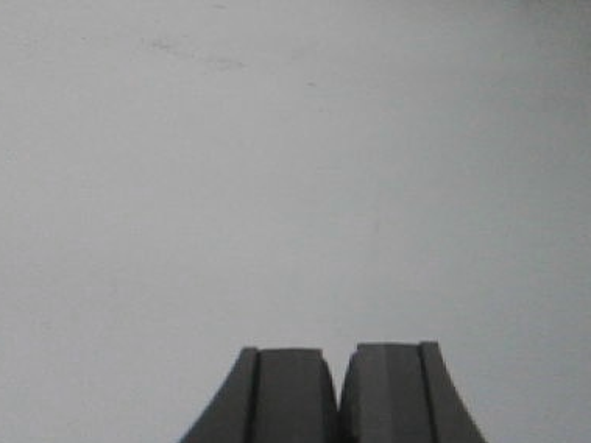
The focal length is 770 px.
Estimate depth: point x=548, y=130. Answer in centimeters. 222.2 cm
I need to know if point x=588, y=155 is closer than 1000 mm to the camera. no
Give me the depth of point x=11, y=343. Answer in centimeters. 132.2 cm
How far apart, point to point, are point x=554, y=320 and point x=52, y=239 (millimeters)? 1008 mm
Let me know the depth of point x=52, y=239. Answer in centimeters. 157.4 cm
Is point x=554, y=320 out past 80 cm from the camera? yes
